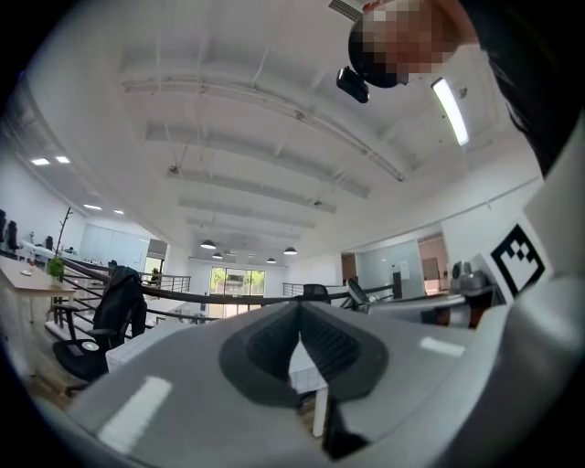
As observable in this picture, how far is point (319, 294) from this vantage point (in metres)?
1.472

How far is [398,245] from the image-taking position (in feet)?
13.176

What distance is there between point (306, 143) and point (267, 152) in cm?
80.7

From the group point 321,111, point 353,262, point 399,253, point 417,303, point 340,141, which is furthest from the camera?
point 353,262

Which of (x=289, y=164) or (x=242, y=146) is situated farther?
(x=289, y=164)

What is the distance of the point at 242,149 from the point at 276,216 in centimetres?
277.7

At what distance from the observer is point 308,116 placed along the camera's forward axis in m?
1.627

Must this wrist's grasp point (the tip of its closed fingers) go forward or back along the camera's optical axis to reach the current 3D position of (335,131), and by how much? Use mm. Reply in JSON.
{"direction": "forward", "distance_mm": 1732}

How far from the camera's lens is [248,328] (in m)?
0.059

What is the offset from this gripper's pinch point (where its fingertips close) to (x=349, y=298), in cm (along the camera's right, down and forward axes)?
(81.0, 93.4, 179.6)

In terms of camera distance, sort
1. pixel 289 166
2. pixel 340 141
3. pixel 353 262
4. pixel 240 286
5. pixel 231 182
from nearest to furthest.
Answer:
pixel 340 141, pixel 289 166, pixel 231 182, pixel 353 262, pixel 240 286

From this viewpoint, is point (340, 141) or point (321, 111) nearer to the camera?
point (321, 111)

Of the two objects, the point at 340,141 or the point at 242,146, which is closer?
the point at 340,141

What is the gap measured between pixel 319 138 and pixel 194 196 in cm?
380.7

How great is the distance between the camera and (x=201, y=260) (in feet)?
18.027

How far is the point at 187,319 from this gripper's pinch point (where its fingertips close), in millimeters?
1665

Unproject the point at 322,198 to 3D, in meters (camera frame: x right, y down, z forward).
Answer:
(0.792, -1.051, 4.026)

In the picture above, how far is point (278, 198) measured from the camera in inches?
149.49

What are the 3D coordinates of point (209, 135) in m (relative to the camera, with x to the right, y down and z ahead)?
(-1.592, -1.817, 1.985)

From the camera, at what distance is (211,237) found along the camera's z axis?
17.728ft

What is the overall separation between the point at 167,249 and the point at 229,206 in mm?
2845

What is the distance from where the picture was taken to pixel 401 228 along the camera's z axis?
2552 millimetres

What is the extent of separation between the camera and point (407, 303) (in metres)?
0.101

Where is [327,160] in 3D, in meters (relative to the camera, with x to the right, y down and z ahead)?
(0.677, -1.561, 2.688)

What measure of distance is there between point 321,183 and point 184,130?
3.157 m

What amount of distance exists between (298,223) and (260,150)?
10.235 feet

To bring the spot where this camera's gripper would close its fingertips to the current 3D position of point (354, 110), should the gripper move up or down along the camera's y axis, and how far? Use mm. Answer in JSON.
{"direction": "up", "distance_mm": 1885}
